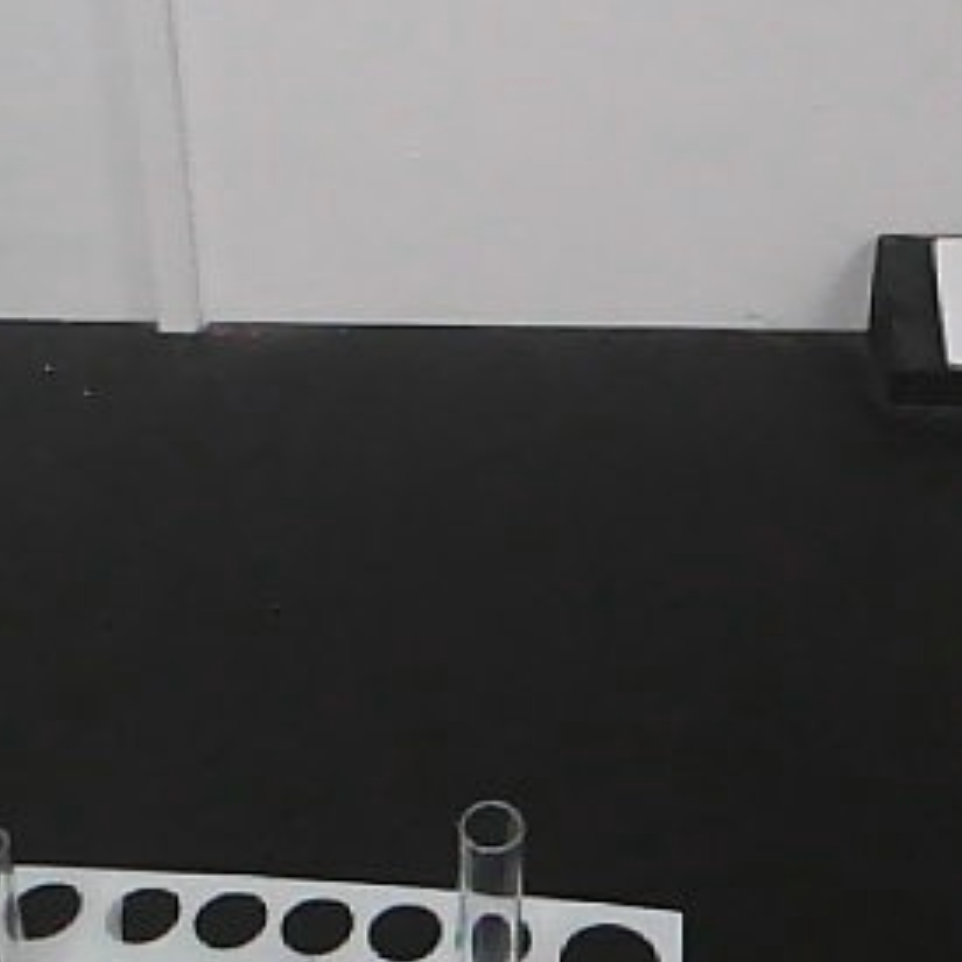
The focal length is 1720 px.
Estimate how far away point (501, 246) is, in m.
1.072
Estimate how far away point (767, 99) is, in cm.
102.0
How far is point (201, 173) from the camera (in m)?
1.045
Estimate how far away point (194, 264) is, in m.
1.069
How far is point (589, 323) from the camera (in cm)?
108.1
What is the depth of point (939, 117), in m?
1.016
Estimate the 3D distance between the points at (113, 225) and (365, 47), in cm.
20.1
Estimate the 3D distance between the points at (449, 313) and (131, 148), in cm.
22.0
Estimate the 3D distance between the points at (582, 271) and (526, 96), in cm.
11.8
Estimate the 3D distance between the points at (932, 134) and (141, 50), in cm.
46.8
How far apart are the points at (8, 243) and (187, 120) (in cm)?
15.0
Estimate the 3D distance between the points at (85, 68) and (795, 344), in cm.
46.3
